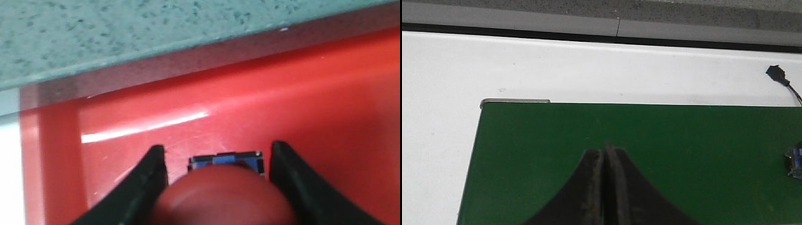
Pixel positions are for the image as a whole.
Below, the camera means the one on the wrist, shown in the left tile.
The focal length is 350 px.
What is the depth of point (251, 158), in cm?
10.4
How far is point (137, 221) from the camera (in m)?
0.075
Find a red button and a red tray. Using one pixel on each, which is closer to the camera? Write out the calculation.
Red button: at (223, 208), depth ≈ 8.0 cm
Red tray: at (361, 97), depth ≈ 22.3 cm
Comparison: 8.0 < 22.3
Closer: red button
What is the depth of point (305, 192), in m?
0.082
